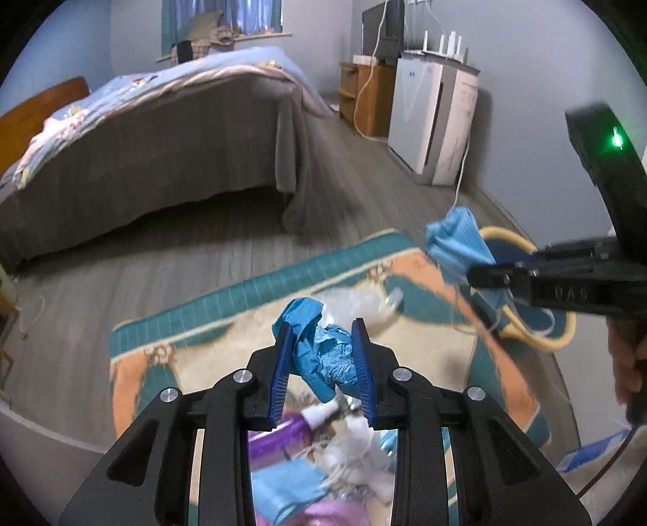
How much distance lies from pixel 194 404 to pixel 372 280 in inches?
11.85

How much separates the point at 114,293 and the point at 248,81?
74.4cm

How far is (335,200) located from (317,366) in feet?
2.762

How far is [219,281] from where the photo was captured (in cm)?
64.0

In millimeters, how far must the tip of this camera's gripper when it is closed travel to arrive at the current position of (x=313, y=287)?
204

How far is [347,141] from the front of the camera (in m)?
1.361

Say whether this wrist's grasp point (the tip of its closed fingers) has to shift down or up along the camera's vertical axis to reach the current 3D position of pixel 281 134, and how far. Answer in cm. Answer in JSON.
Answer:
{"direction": "up", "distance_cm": 37.3}

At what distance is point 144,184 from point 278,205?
48.1 cm

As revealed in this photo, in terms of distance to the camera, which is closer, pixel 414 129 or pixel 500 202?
pixel 500 202

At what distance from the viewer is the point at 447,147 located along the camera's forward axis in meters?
0.898

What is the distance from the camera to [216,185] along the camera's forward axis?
65.2cm

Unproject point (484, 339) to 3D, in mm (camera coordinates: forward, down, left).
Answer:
(276, 97, -217)

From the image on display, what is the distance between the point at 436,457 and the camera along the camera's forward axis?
4.2 cm

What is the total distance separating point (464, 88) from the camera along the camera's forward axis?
68.2 centimetres

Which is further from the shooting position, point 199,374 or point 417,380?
point 199,374

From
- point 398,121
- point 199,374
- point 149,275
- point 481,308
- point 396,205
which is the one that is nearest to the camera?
point 199,374

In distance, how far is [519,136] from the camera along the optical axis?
62.6 centimetres

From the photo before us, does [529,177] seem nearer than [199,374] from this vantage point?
No

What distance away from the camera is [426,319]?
306mm

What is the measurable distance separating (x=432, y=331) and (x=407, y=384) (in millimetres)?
253

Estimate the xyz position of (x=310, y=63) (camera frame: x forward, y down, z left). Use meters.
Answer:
(2.219, -2.416, 0.157)

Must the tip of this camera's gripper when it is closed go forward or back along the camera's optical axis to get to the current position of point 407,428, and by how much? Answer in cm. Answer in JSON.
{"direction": "back", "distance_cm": 7.6}

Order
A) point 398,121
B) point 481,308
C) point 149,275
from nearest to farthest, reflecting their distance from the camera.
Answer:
point 481,308, point 149,275, point 398,121

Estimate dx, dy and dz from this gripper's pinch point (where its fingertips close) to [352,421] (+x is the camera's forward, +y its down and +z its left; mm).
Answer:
(93, 126, -30)

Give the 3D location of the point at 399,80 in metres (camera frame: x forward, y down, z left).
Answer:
(0.917, -0.906, -0.365)

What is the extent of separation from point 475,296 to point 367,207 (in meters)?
0.644

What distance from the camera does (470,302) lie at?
1.041 feet
